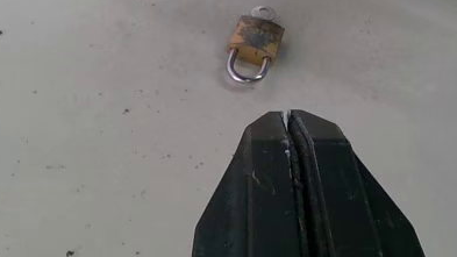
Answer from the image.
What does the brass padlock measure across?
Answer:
2.3 centimetres
